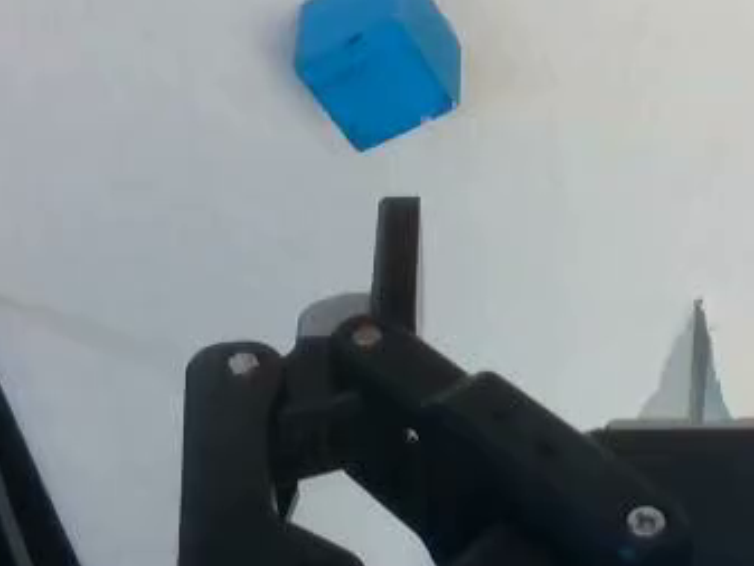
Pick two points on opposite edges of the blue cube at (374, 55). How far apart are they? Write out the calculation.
Real size ~ 6.5 cm
Edge pixels: (310, 88), (444, 21)
Size in the image = sqrt((444 - 310)**2 + (88 - 21)**2) = 150 px
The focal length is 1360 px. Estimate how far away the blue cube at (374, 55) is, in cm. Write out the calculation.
Depth = focal length * real size / size in the image = 1360 * 6.5 / 150 = 58.9 cm
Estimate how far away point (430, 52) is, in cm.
54.9
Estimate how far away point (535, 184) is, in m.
0.644
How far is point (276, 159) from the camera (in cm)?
63.8
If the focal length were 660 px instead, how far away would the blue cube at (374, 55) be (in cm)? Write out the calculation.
Depth = focal length * real size / size in the image = 660 * 6.5 / 150 = 28.6 cm
